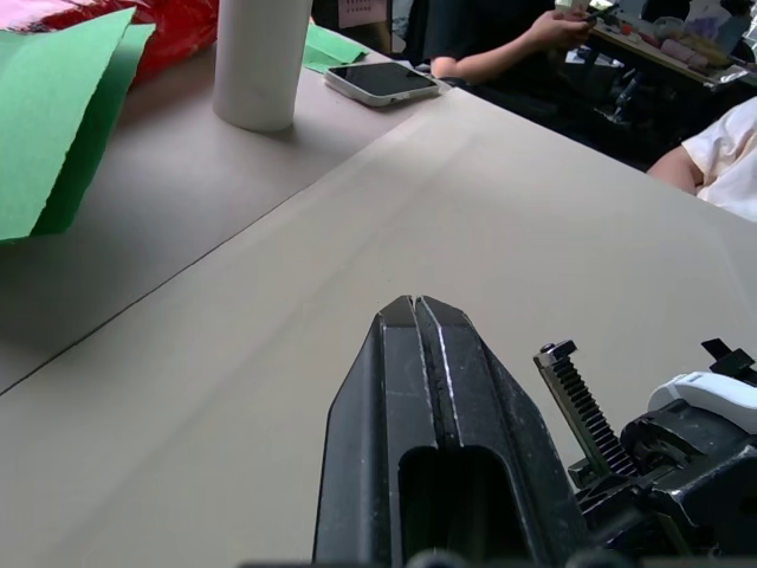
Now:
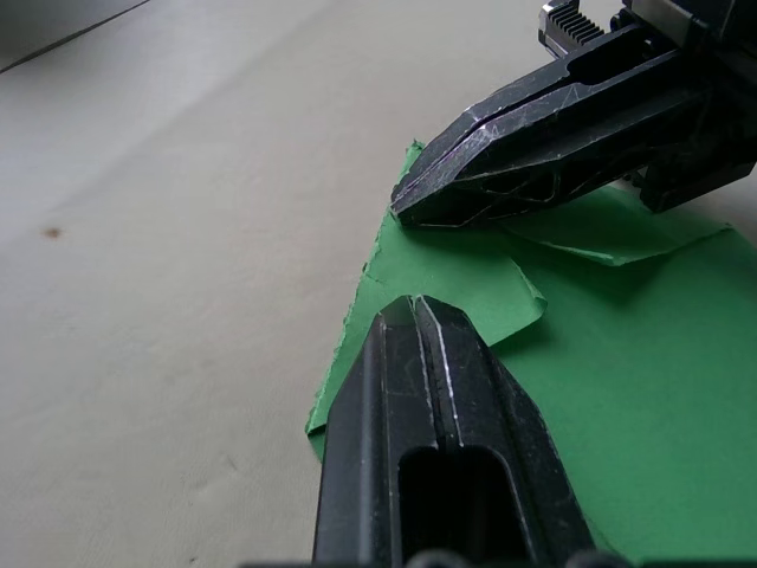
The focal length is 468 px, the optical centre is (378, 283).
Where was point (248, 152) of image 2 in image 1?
[256, 437]
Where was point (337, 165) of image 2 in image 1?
hidden
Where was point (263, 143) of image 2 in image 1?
[269, 428]
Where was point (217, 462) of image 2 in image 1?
out of view
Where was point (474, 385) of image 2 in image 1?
on the gripper
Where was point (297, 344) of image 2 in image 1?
out of view
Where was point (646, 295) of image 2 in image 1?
out of view
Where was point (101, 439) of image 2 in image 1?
out of view
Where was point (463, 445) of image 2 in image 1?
on the gripper
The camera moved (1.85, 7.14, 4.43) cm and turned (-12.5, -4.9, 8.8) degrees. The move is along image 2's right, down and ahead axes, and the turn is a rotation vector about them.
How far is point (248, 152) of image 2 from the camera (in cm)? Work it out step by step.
Match in image 1: (256, 437)
Lens distortion: small
Corrected for the turn = (256, 437) rotated by (12.5, 4.9, -8.8) degrees = (318, 341)
Disparity in y = 341 - 152 = 189 px
Pixels from centre = 341 - 283 = 58 px
Depth = (focal length * move down - pixels from centre * move ahead) / disparity = (468 * 7.14 - 58 * 4.43) / 189 = (3341.52 - 256.94) / 189 = 3084.58 / 189 = 16.3 cm
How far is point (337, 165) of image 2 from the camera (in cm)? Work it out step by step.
Match in image 1: hidden, so can't triangulate
Depth by eye ≈ 15.7 cm
